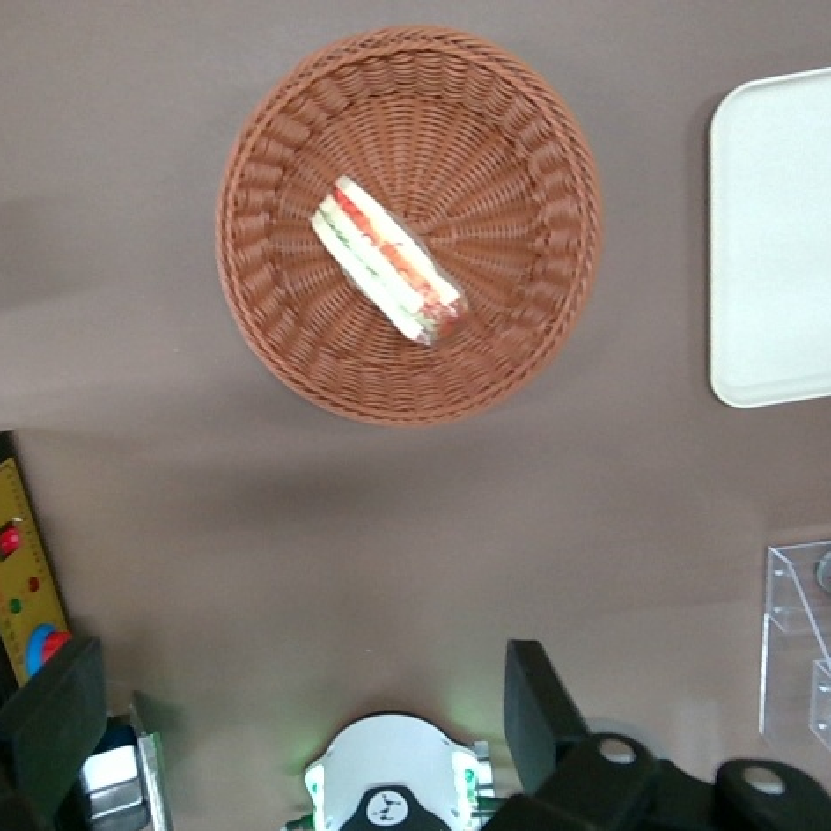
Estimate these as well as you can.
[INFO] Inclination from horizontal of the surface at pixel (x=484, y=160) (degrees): 4
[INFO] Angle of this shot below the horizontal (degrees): 72
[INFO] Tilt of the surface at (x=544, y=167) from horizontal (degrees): 61
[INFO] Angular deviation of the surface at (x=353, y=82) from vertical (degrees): 26
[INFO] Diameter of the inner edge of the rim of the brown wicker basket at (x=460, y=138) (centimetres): 28
